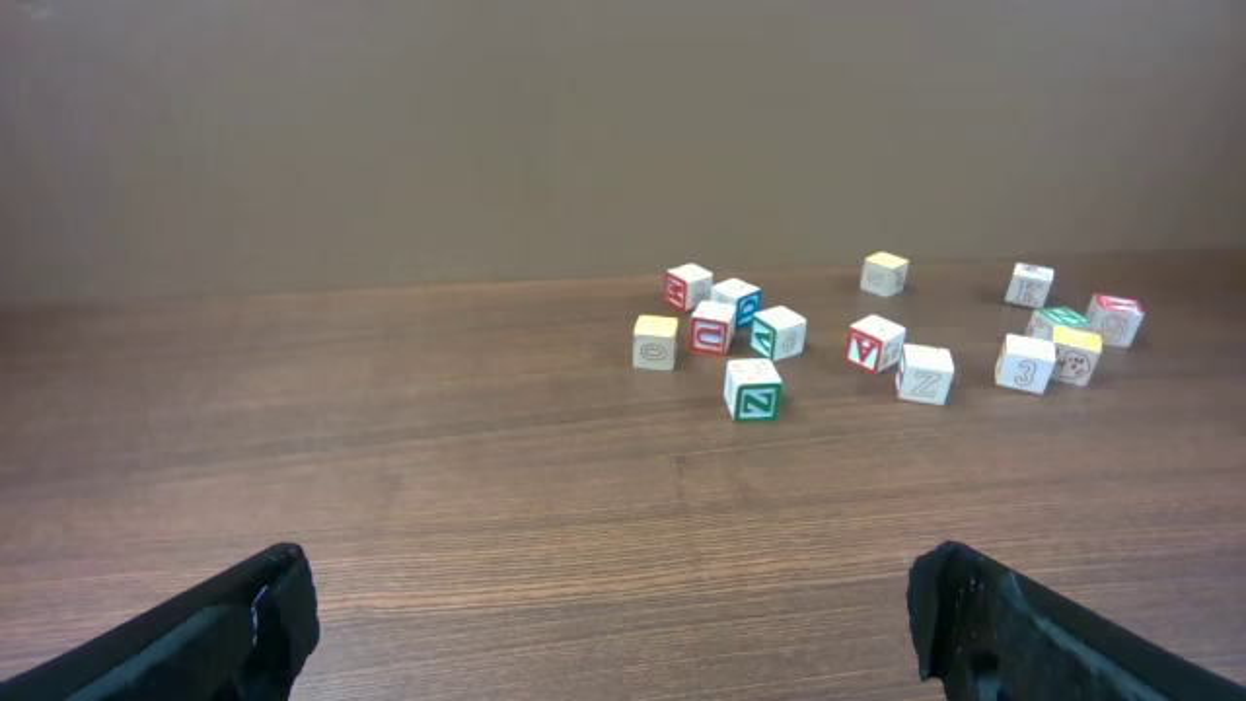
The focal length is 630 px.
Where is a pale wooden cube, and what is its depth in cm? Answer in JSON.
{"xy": [1026, 353], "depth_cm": 43.7}
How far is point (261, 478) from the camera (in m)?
0.370
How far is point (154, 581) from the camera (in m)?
0.306
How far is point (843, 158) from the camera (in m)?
0.602
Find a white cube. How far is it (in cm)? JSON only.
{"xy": [775, 339], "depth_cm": 47.4}
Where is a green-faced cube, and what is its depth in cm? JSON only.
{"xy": [754, 382], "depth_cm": 40.5}
